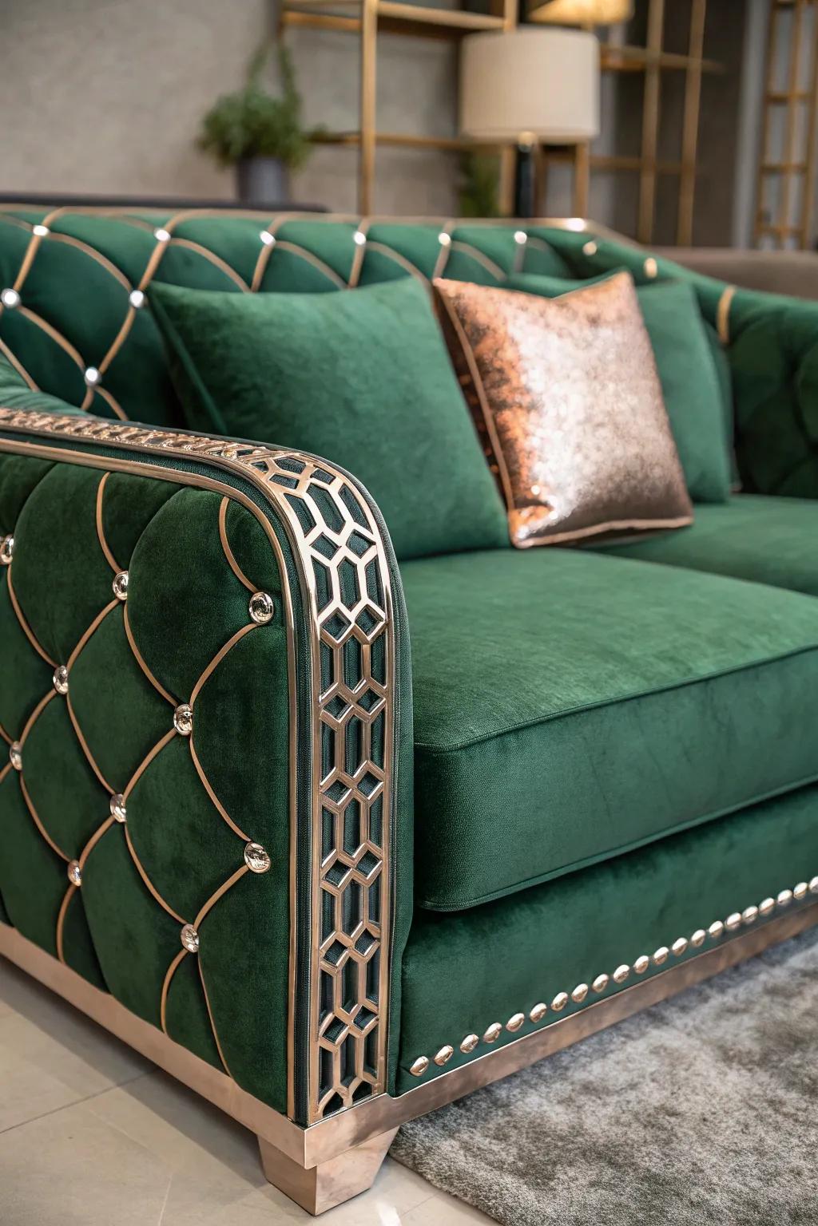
Let me know the length of the green back cushion at (343, 397). Answer in a sentence.
Answer: The overall length of the green back cushion at (343, 397) works out to 0.58m.
Tell me how long the gold sofa foot is, end to end. Answer in a sentence.
Answer: The longest side of the gold sofa foot is approximately 0.13m.
What's the end-to-end length of the metallic bronze throw pillow? Answer in a sentence.
Answer: The actual length of the metallic bronze throw pillow is close to 0.43m.
I'd like to know the distance between the green back cushion at (343, 397) and the metallic bronze throw pillow at (567, 409). Answer in a sentence.
Answer: Taking depth into account, the green back cushion at (343, 397) and the metallic bronze throw pillow at (567, 409) are 0.40m apart.
Let me know the depth of the gold sofa foot. Answer in a sentence.
Answer: In this image, the depth of the gold sofa foot is roughly 2.29m.
